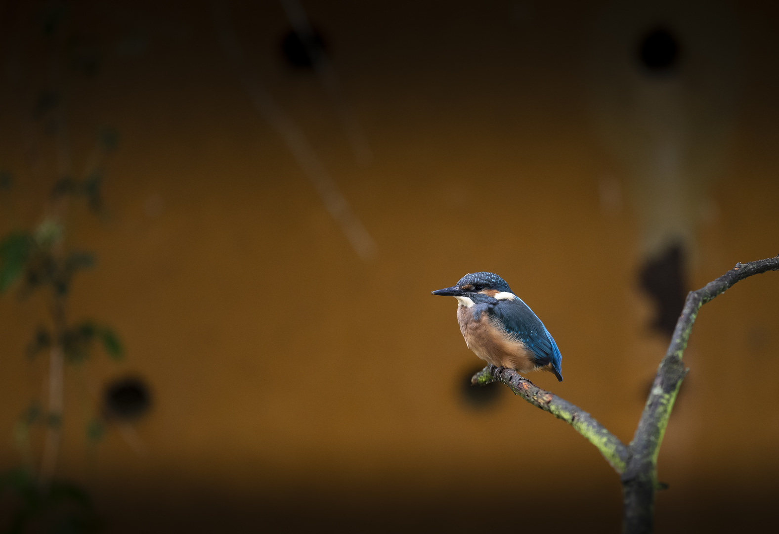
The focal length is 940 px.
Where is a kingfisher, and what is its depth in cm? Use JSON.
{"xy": [502, 325], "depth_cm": 69.6}
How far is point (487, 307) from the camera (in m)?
0.693
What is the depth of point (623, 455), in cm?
51.7
